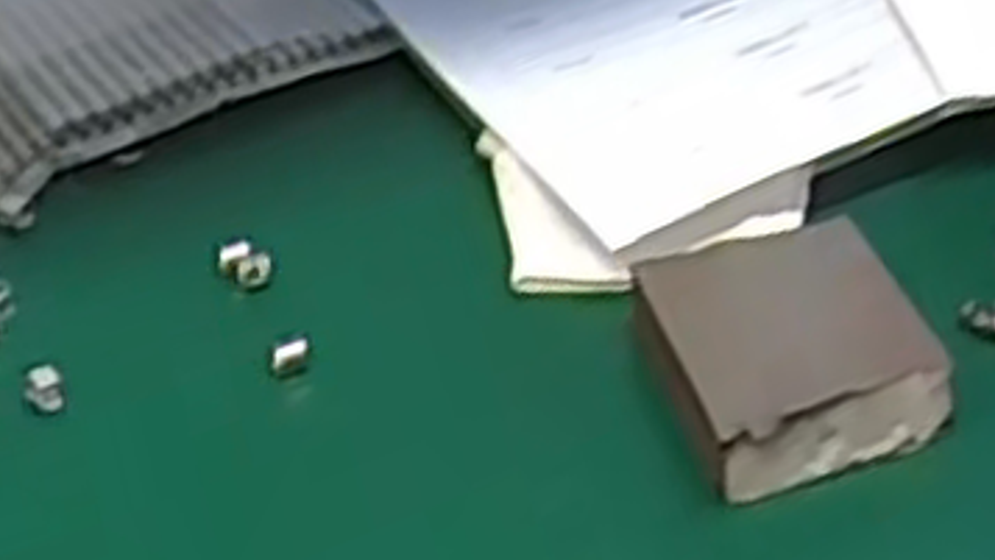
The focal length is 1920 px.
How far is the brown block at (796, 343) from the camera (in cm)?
53.7
